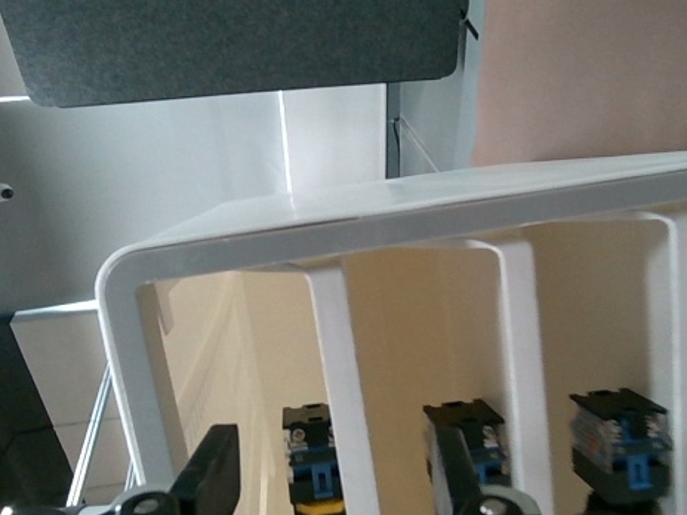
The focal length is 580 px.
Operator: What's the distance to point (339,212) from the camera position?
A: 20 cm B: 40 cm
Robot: A
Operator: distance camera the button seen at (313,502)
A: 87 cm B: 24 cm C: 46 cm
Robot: B
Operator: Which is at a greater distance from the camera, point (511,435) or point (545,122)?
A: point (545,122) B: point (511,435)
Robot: A
